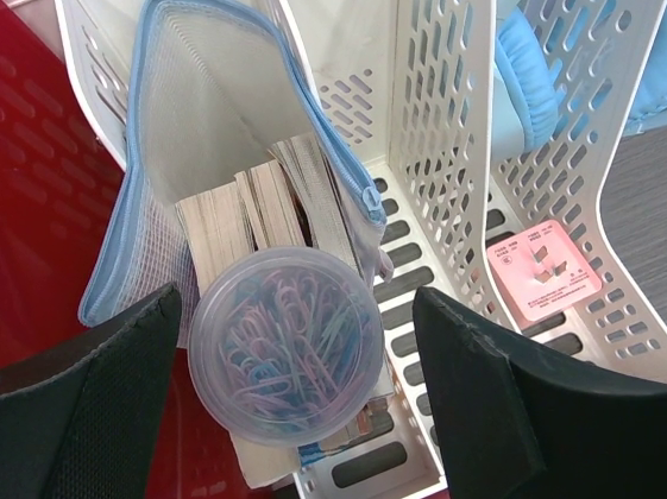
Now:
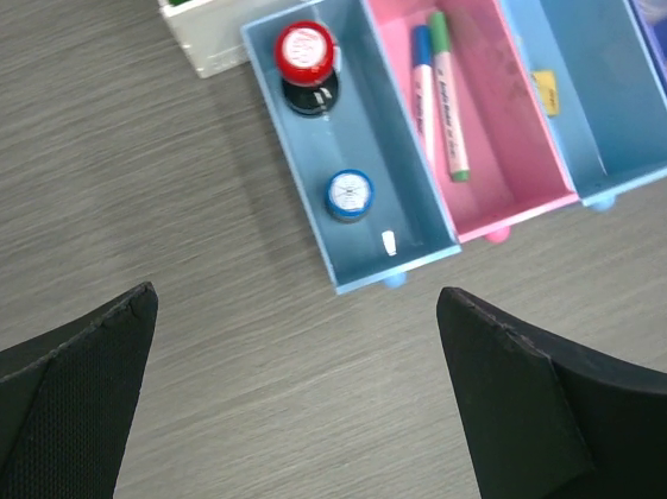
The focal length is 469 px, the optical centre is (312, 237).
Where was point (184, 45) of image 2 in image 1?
out of view
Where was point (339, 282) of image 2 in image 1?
out of view
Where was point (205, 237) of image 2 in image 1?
out of view
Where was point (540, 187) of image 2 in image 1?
out of view
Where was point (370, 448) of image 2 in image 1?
out of view
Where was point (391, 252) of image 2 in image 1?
out of view
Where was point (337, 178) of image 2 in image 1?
out of view
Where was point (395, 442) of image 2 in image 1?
out of view
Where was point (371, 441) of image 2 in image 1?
out of view
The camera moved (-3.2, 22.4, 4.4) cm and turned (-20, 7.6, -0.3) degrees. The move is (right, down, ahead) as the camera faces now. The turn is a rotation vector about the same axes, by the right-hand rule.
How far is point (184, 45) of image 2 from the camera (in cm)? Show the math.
In image 1: out of view, so can't triangulate
Estimated depth ≈ 28.9 cm
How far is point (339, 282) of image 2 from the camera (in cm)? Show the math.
In image 1: out of view, so can't triangulate
Estimated depth ≈ 27.4 cm
